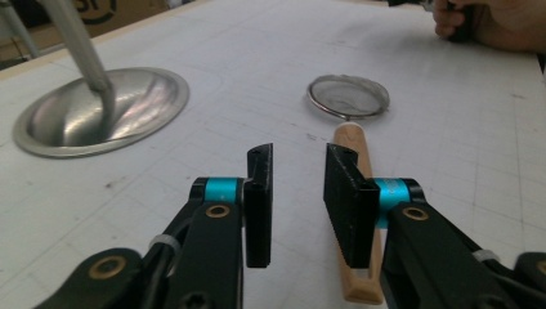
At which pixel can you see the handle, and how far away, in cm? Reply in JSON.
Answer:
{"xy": [353, 138], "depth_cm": 18.8}

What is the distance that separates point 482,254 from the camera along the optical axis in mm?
61

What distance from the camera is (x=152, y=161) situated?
20.4 cm

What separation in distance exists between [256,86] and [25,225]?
0.206 m

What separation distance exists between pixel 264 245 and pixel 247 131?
0.497 feet

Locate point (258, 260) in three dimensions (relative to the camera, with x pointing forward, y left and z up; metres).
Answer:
(0.085, 0.005, -0.032)

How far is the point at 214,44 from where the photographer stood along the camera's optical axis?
0.367 metres

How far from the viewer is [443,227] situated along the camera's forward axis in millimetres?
64

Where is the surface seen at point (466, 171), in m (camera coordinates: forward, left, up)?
(0.188, -0.131, -0.012)

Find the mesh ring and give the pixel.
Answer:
[348, 97]

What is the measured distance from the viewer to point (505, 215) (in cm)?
16.2

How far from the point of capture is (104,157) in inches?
8.22

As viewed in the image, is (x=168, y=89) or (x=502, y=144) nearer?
(x=502, y=144)

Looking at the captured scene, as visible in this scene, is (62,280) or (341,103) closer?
(62,280)

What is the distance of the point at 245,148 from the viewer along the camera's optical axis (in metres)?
0.211

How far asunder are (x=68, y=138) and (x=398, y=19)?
44.8 cm

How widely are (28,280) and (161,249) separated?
0.133m

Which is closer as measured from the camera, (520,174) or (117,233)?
(117,233)

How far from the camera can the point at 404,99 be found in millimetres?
256
